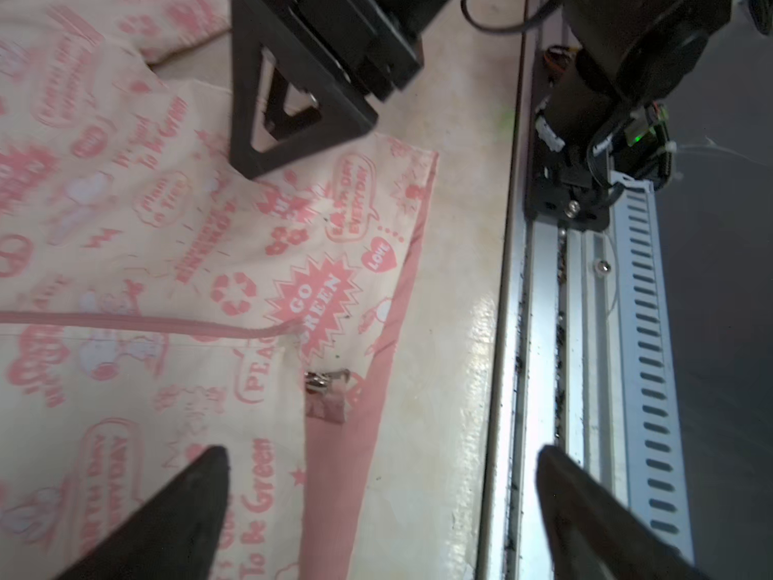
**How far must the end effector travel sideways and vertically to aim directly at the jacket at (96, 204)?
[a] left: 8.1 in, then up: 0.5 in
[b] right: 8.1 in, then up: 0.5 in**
a

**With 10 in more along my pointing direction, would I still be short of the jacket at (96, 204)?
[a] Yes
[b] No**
b

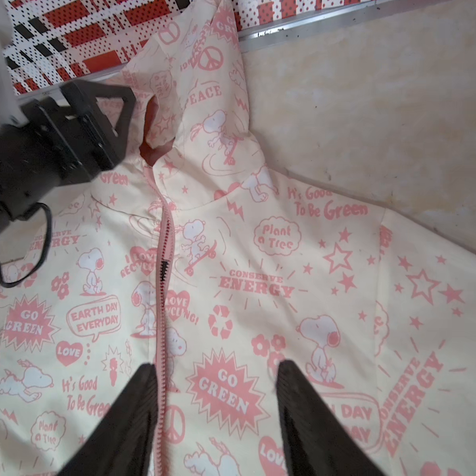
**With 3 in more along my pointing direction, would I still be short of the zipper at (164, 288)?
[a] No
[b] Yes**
b

